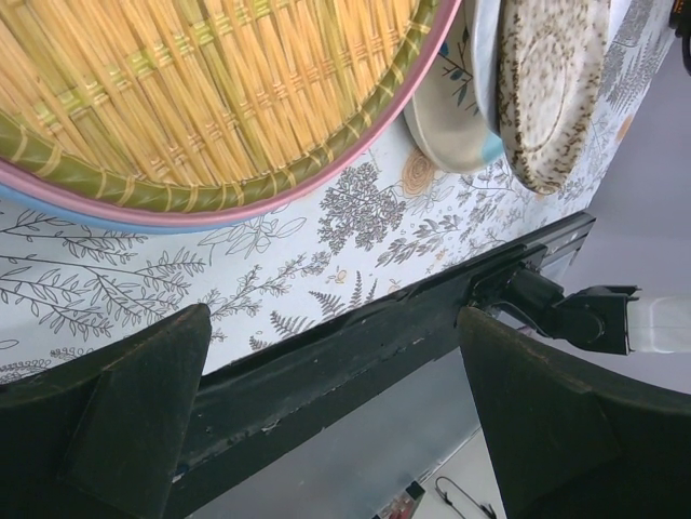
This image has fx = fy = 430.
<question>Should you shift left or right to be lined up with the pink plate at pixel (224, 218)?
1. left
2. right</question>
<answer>1</answer>
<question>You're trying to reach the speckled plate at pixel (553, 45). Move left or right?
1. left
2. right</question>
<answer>2</answer>
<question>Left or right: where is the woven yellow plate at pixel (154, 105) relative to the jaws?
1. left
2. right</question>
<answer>1</answer>
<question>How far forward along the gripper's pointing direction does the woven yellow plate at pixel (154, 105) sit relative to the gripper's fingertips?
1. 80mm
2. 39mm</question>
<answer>2</answer>
